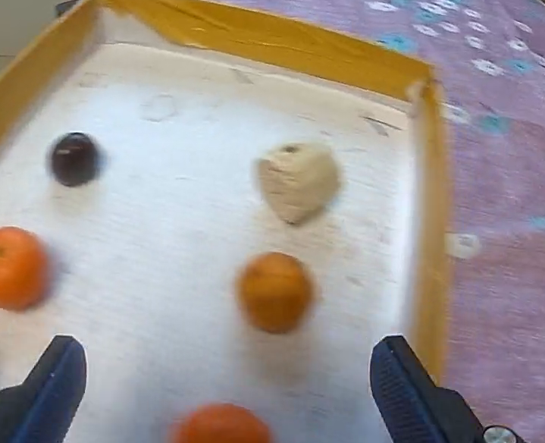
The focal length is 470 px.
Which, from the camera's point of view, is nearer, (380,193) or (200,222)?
(200,222)

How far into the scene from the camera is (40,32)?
139.1 centimetres

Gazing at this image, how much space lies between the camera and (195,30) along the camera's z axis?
0.280 metres

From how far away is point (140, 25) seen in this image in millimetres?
281

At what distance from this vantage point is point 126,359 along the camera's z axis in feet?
0.570

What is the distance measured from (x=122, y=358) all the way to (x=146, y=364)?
0.033 feet

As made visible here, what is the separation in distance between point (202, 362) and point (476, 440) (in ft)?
0.408

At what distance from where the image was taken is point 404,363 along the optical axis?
0.331 ft

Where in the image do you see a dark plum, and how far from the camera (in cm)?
(75, 158), 20.8 cm

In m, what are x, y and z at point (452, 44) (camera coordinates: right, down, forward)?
(0.158, -0.150, 0.359)

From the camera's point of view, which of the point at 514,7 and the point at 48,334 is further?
the point at 514,7

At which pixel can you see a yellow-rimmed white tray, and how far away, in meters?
[431,225], 0.204 meters

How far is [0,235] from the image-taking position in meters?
0.166

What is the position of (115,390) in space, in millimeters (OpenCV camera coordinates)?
(-60, 66, 165)

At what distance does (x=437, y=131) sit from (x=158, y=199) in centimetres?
14.7

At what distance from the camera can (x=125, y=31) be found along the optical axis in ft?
0.937

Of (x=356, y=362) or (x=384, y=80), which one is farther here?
(x=384, y=80)

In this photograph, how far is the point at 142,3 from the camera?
26.9cm

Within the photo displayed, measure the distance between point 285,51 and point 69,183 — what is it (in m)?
0.155
